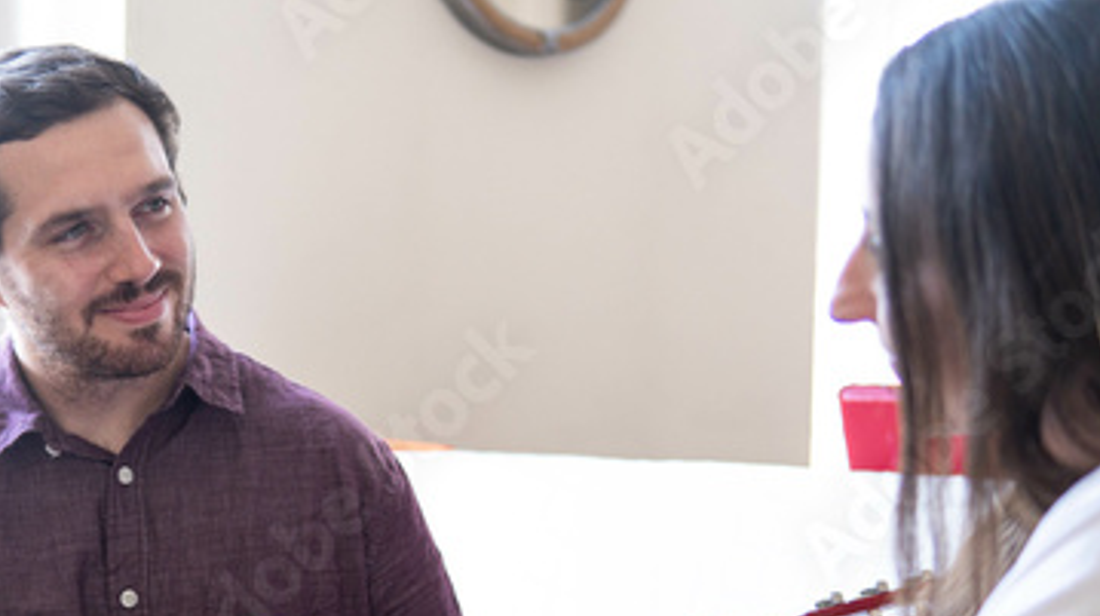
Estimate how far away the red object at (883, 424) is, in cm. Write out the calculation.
Opposite edges: (843, 440), (965, 440)
Real size ≈ 15.5 cm
Size in pixels = 965 - 843 = 122 px
Focal length ≈ 1400 px
Depth = focal length · real size / size in pixels = 1400 · 15.5 / 122 = 177.9 cm
